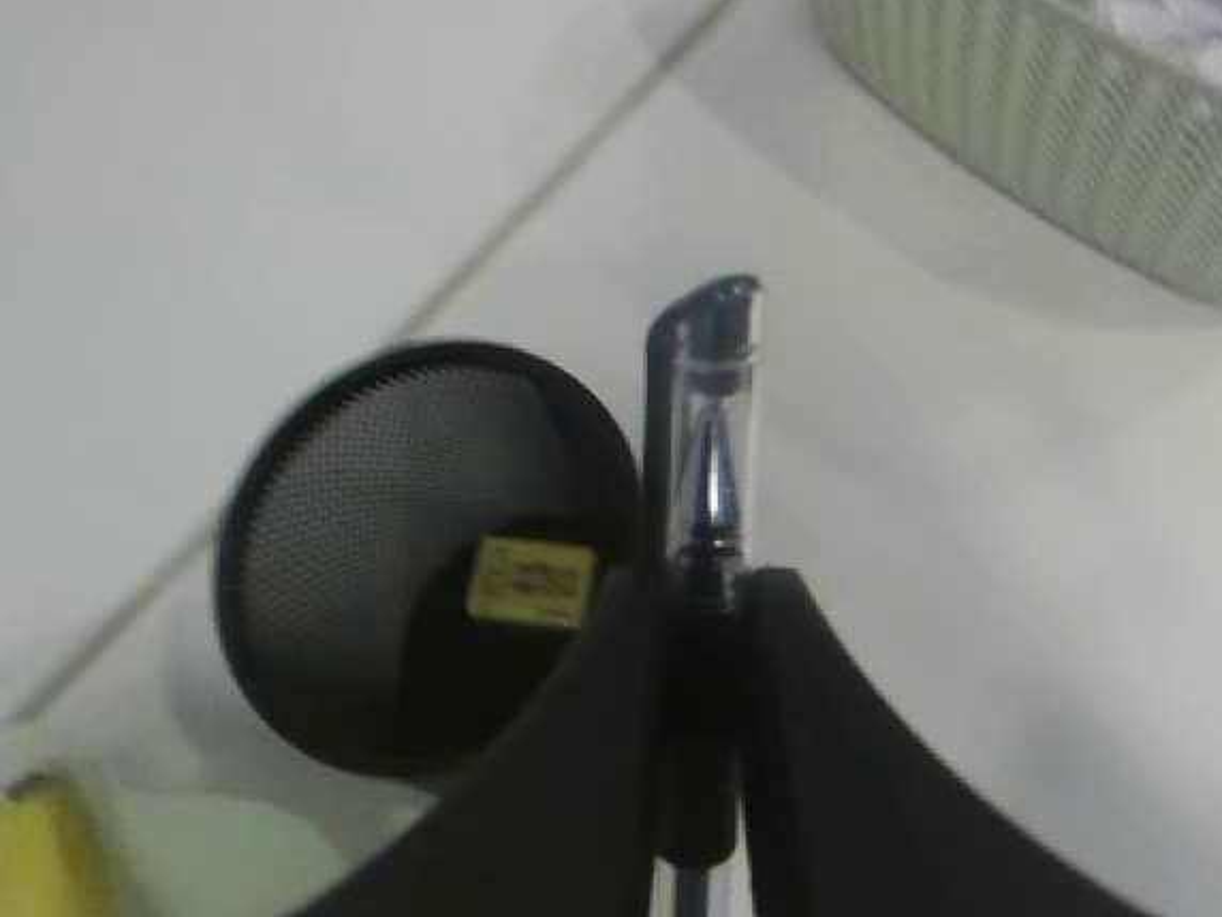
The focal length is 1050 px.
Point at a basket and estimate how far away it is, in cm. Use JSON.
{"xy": [1026, 103], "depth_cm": 28.8}
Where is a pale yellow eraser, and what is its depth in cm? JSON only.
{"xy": [535, 582], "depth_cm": 28.3}
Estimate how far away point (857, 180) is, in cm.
35.0
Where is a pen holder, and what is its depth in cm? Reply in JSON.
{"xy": [364, 514], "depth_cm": 23.7}
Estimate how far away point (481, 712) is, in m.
0.273
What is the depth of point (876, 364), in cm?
31.9
